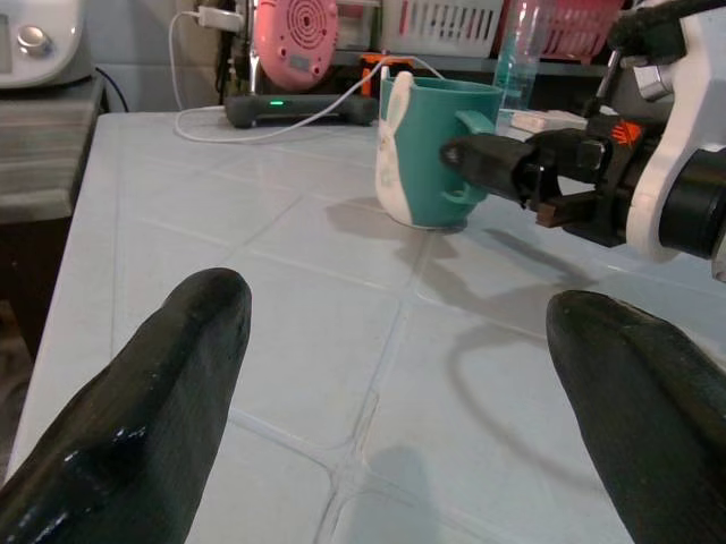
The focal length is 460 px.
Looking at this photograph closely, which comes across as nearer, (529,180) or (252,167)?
(529,180)

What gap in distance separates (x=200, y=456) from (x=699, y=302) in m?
0.300

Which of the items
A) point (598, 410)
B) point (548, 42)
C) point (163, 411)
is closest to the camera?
point (163, 411)

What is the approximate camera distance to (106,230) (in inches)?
11.90

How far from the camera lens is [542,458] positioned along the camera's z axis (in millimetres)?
167

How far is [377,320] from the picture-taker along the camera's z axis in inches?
9.25

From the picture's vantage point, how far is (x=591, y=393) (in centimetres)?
8.4

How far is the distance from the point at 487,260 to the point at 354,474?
0.604 ft

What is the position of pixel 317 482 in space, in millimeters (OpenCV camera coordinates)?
(-17, 69, 151)

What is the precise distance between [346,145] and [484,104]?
0.903 ft

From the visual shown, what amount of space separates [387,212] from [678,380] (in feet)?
0.945

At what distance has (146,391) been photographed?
0.061 meters

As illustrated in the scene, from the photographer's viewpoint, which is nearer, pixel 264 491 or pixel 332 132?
pixel 264 491

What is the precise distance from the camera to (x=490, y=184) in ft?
0.800

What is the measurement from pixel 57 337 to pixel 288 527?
144 millimetres

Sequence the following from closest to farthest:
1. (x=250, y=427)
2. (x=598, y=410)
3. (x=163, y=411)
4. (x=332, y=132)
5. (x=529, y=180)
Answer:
1. (x=163, y=411)
2. (x=598, y=410)
3. (x=250, y=427)
4. (x=529, y=180)
5. (x=332, y=132)

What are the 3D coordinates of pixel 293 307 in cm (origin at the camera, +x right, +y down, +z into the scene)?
(-3.9, 1.9, 23.9)

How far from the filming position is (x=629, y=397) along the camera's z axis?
0.073 m

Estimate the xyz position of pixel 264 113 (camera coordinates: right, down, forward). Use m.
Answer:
(-0.130, -0.198, 0.577)

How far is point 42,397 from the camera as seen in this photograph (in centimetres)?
17.6

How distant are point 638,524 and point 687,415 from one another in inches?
0.88

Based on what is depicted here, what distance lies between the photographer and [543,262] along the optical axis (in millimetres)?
305

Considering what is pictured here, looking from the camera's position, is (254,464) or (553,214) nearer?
(254,464)
